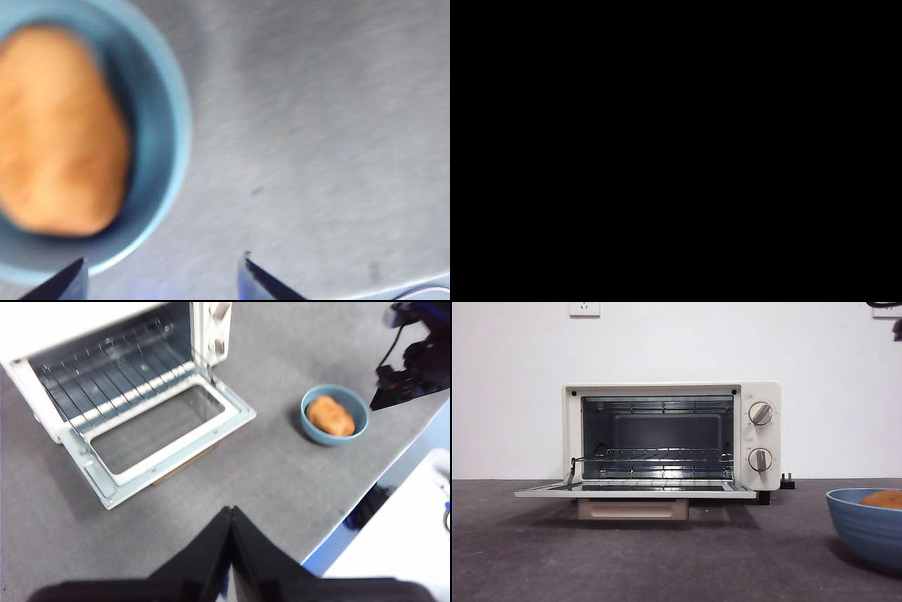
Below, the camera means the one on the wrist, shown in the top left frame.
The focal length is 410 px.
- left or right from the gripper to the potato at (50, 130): Left.
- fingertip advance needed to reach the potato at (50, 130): 0.049 metres.
